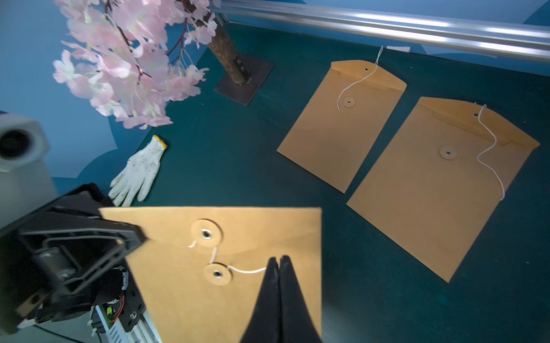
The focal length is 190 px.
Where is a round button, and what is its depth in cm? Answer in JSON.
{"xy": [218, 274], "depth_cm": 16.4}
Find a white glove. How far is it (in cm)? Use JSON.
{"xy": [136, 176], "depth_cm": 58.2}
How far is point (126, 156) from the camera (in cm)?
67.6
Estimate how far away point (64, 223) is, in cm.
14.8
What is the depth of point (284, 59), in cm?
55.4
